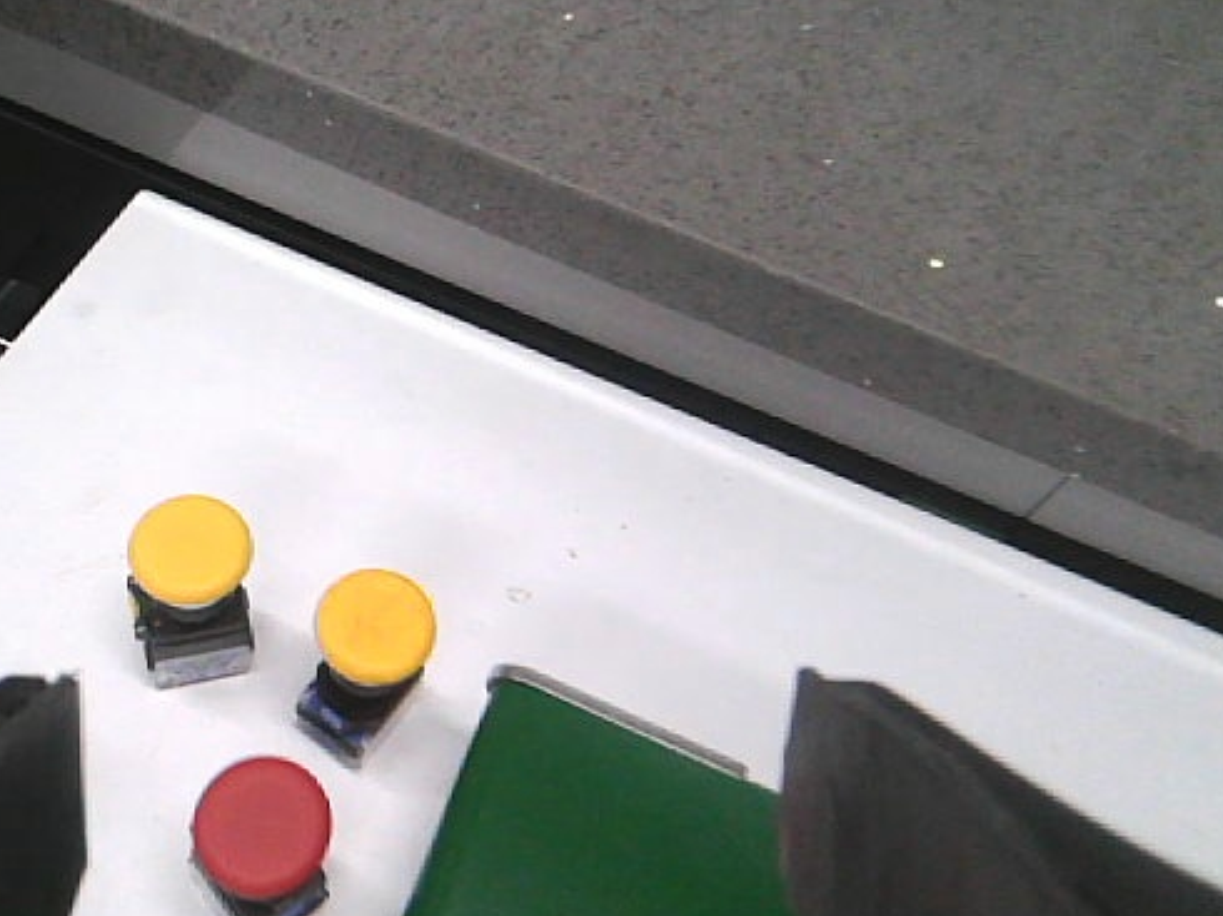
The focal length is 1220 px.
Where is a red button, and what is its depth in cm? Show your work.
Location: (265, 822)
Opposite edges: (262, 757), (262, 899)
Apparent size = 899 - 757 = 142 px
Real size ≈ 3.8 cm
Distance from the camera = focal length × real size / apparent size = 1220 × 3.8 / 142 = 32.6 cm
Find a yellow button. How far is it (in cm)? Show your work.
Location: (375, 615)
Opposite edges: (318, 627), (435, 627)
Apparent size = 435 - 318 = 117 px
Real size ≈ 3.6 cm
Distance from the camera = focal length × real size / apparent size = 1220 × 3.6 / 117 = 37.5 cm
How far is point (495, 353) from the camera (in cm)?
53.8
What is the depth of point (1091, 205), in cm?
50.2
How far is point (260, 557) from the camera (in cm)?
46.4
